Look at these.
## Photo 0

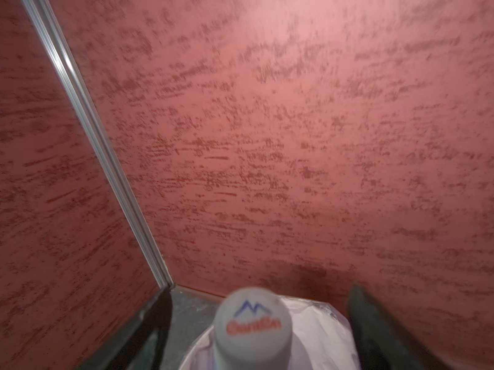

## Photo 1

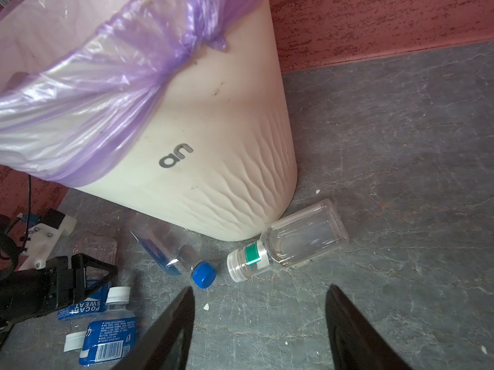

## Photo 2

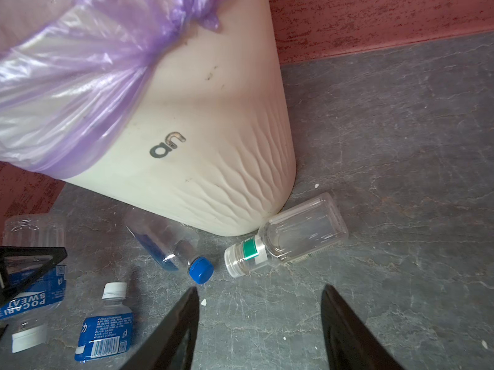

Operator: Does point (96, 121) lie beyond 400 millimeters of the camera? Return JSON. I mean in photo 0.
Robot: {"estimate": true}
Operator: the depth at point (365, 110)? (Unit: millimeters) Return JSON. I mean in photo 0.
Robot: {"estimate_mm": 307}
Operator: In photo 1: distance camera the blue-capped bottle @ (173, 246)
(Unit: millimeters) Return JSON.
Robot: {"estimate_mm": 316}
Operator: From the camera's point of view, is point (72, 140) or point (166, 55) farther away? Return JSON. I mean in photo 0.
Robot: {"estimate": "point (72, 140)"}
